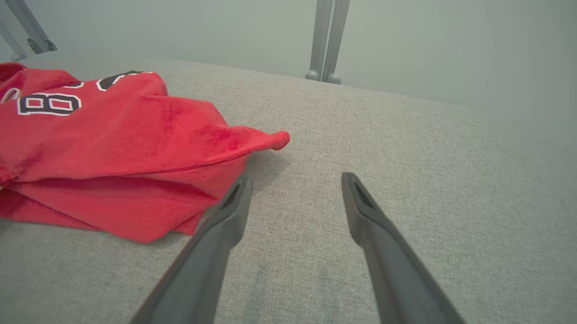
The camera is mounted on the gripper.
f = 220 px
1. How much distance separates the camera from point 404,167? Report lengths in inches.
10.1 in
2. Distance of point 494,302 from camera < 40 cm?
yes
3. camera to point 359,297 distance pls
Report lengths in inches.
6.7 in
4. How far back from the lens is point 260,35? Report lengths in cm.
61.8 cm
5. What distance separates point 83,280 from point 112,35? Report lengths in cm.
85.4 cm
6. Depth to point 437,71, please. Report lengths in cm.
58.1 cm
